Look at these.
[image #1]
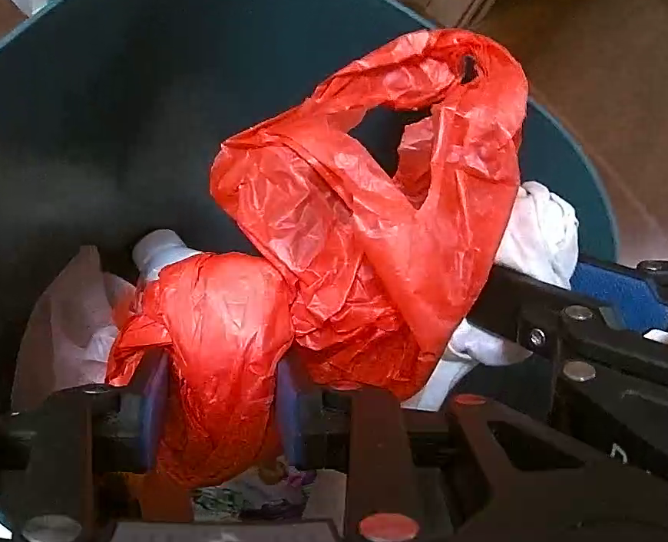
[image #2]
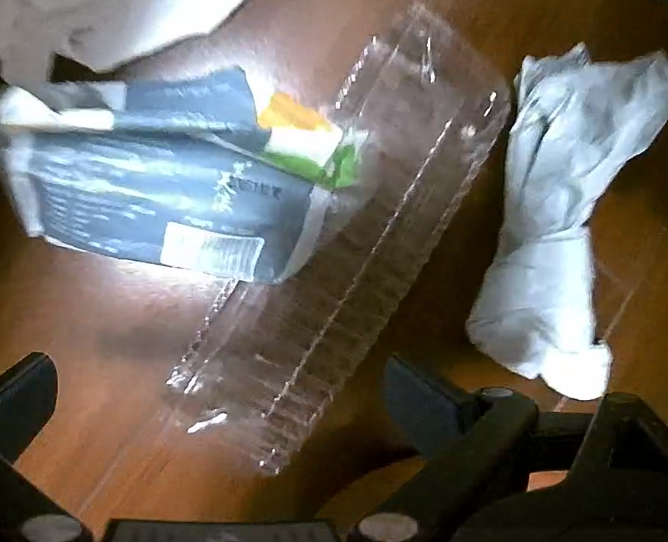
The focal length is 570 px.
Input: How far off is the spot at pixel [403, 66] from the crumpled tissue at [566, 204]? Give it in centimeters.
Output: About 8.2 cm
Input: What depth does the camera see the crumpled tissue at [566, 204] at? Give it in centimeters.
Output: About 17.4 cm
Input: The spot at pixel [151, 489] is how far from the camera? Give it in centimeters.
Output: About 22.7 cm
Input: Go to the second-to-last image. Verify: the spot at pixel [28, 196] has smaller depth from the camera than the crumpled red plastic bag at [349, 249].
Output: No
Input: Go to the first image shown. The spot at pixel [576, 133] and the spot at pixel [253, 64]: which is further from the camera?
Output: The spot at pixel [576, 133]
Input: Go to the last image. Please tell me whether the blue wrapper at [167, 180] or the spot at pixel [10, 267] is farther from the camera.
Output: The spot at pixel [10, 267]
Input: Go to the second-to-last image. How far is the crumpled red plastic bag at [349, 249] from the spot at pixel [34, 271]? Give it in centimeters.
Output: About 21.0 cm
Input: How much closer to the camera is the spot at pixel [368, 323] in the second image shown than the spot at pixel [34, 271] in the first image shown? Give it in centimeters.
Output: 5.3 cm
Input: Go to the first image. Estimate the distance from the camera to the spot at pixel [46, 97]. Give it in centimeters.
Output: About 18.9 cm
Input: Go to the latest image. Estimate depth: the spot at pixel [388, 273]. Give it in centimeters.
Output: About 22.1 cm
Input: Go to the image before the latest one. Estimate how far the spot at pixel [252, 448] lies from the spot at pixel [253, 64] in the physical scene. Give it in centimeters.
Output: About 19.2 cm
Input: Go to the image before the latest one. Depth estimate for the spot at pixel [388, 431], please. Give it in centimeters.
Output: About 9.0 cm
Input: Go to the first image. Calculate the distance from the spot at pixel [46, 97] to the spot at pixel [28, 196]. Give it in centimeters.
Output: About 5.3 cm
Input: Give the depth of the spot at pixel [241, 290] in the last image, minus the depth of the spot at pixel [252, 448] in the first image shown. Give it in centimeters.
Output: 7.4 cm
